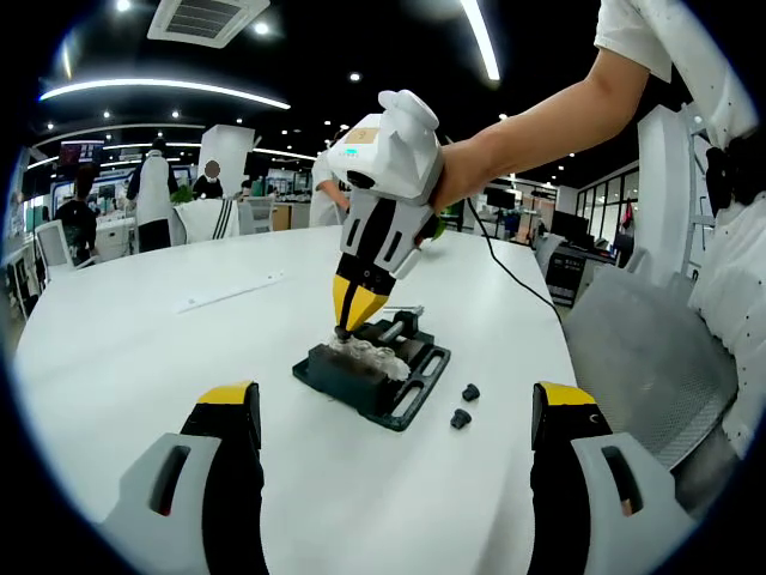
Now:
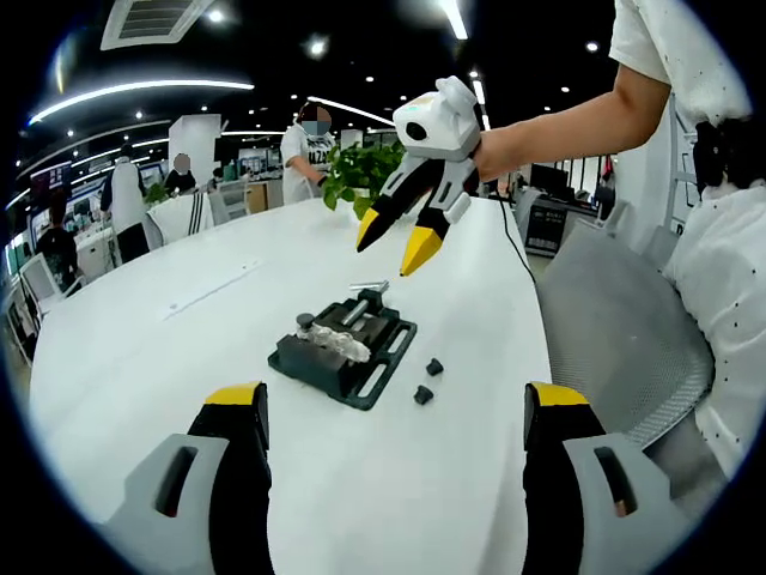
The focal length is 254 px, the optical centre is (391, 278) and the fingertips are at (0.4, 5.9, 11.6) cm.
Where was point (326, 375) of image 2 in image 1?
[359, 391]
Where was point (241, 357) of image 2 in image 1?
[261, 362]
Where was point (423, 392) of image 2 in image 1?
[461, 416]
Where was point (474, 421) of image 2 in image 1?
[510, 446]
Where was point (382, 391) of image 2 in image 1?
[416, 413]
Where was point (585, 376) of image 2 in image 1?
[612, 407]
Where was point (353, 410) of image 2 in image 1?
[386, 430]
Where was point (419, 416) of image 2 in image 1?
[456, 441]
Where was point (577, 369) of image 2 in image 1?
[604, 401]
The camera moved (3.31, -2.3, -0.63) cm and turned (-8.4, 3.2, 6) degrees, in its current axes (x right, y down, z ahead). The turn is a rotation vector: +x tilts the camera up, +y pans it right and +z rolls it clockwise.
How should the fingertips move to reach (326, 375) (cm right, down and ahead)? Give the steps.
Same point in image 1: (359, 391)
Lens distortion: too large to triangulate
Depth ≈ 22.1 cm
Right of the camera ≈ -6.2 cm
Down from the camera ≈ 9.1 cm
Offset = (right, down, depth) - fingertips = (-6.2, 9.1, 22.1) - (0.4, 5.9, 11.6) = (-6.6, 3.2, 10.5) cm
Would the fingertips close on that exact spot? no
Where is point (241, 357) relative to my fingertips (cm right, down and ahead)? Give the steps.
Same point in image 1: (261, 362)
Lens distortion: too large to triangulate
Depth ≈ 27.2 cm
Right of the camera ≈ -19.3 cm
Down from the camera ≈ 10.1 cm
Offset = (right, down, depth) - fingertips = (-19.3, 10.1, 27.2) - (0.4, 5.9, 11.6) = (-19.7, 4.2, 15.6) cm
Would the fingertips close on that exact spot? no
